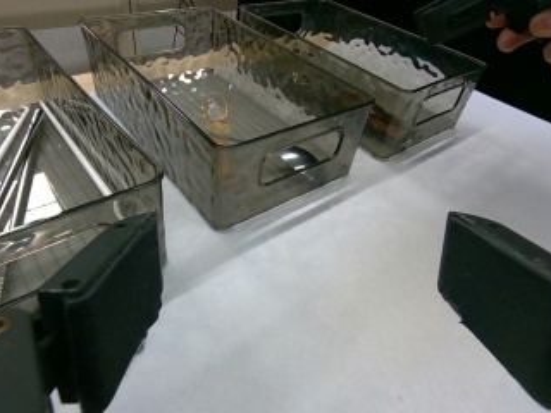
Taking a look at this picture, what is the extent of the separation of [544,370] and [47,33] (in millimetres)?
504

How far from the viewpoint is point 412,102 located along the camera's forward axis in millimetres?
339

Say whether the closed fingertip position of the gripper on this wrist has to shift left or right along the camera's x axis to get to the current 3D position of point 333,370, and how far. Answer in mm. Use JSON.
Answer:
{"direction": "right", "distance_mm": 24}

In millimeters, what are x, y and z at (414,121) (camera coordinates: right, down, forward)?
(137, -84, 368)

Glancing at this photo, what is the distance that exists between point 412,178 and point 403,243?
0.095 m

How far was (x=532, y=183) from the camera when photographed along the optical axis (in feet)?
1.261

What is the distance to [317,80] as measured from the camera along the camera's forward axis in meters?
0.346

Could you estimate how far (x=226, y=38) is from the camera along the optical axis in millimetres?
442

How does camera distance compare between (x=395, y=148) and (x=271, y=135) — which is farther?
(x=395, y=148)

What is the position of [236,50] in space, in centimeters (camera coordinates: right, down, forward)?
(-4.5, -18.2, 43.3)

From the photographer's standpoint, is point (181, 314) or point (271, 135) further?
point (271, 135)

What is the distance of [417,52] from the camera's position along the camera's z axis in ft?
1.514

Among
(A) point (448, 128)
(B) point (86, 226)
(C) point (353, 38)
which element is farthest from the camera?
(C) point (353, 38)

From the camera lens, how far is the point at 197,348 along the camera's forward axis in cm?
21.1

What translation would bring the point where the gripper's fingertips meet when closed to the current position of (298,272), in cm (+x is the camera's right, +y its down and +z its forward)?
(0.7, 4.0, 14.8)

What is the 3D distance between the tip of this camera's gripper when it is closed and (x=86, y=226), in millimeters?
125

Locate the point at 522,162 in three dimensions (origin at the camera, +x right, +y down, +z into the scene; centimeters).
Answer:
(27.4, -4.9, 41.3)

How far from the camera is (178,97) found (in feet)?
1.375

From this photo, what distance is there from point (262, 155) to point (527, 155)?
0.344 metres

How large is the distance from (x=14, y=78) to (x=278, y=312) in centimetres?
33.4

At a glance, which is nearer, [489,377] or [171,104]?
[489,377]

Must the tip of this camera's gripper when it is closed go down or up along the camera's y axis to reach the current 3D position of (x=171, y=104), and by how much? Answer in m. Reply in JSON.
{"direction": "up", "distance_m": 0.078}

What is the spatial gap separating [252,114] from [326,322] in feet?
0.839

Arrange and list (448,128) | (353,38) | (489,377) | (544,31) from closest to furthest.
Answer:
(489,377) < (544,31) < (448,128) < (353,38)

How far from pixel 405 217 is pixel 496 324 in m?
0.249

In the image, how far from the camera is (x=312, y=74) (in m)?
0.350

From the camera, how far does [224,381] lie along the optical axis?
0.200 metres
